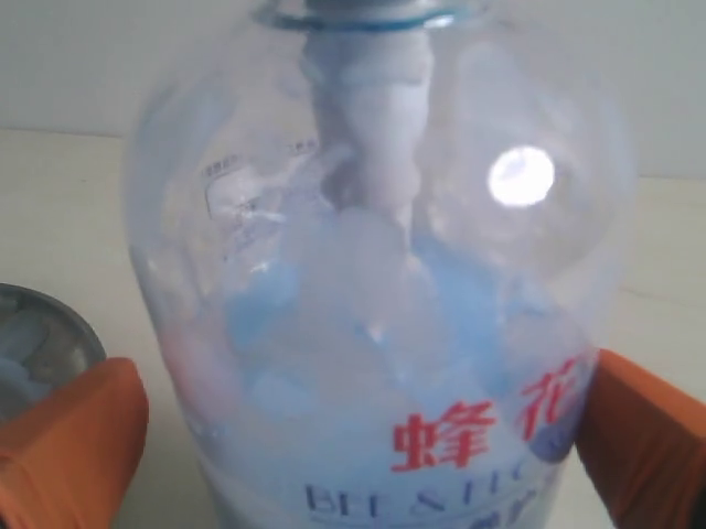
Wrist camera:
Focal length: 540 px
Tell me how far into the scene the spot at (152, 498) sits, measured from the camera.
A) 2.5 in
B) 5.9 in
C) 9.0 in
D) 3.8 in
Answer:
C
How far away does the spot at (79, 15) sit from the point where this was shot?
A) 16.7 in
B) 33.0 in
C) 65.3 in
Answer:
A
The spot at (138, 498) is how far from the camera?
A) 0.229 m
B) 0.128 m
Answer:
A
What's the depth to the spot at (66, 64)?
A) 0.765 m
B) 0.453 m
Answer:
B
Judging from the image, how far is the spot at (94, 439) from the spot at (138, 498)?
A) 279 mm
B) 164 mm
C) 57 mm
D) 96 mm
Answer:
B
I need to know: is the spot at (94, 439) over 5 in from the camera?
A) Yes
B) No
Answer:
B
